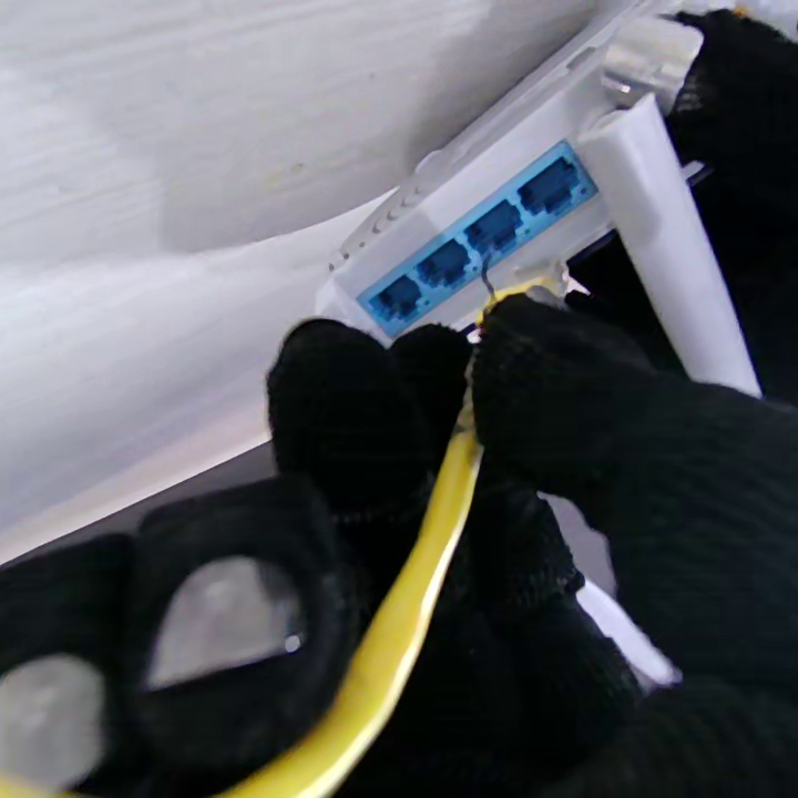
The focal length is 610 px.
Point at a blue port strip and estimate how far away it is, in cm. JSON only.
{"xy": [562, 190], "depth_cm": 13.6}
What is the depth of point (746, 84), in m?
0.10
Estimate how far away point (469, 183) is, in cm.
13.7
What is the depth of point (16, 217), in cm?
14.4
